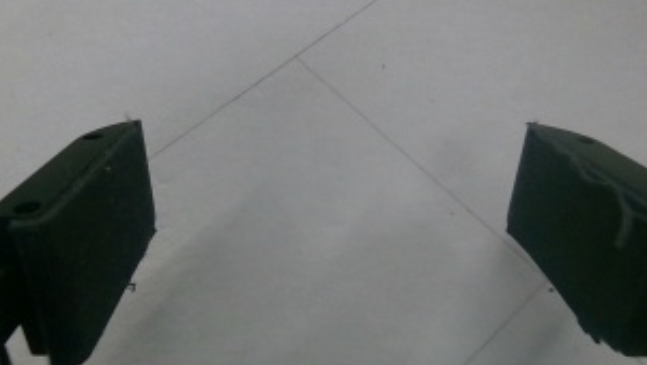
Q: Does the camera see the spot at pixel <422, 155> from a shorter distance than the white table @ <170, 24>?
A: Yes.
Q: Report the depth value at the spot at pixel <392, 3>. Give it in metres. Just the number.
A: 0.156
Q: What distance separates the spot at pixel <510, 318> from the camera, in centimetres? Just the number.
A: 11.2
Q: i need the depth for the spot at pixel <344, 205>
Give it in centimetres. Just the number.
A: 12.5
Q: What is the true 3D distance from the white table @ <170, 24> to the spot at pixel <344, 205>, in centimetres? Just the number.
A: 8.6
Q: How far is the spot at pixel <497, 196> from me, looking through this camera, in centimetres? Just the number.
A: 12.6
